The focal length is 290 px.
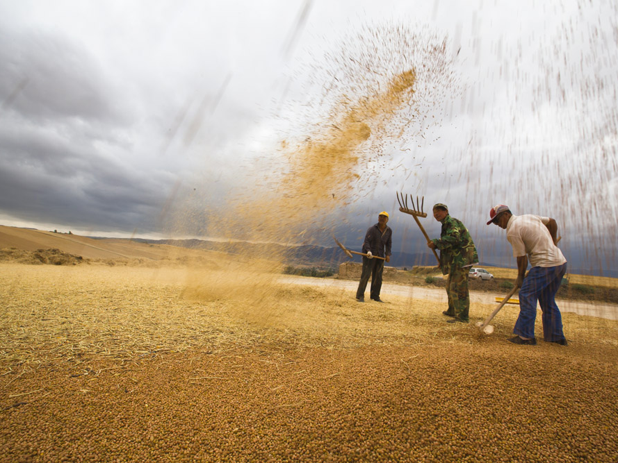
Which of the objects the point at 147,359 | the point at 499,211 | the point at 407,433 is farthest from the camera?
the point at 499,211

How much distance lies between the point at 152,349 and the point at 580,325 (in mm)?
6290

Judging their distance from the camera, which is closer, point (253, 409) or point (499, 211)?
point (253, 409)

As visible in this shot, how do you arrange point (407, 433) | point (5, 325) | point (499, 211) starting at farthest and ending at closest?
point (499, 211), point (5, 325), point (407, 433)

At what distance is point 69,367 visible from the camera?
2056mm

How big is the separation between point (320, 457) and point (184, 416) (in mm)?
750

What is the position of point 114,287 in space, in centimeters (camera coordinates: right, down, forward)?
(-359, 103, 543)

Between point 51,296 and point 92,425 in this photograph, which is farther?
point 51,296

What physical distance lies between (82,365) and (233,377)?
109 cm

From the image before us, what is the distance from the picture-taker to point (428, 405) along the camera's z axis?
1620mm

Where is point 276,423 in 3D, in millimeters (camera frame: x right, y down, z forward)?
(-166, 984, 1491)

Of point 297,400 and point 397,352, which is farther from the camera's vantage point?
point 397,352

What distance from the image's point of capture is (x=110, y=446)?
1319 mm

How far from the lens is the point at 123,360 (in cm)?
224

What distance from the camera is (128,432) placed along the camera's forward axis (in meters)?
1.40

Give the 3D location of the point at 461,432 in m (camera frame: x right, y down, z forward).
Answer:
(0.76, 1.01, 1.44)

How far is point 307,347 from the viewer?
2853 mm

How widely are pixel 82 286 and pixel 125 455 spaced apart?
502cm

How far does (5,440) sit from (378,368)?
2.03 m

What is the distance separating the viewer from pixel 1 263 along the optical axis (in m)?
9.29

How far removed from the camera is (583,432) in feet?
4.85

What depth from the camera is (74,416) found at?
1.51m

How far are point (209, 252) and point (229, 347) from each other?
314 centimetres
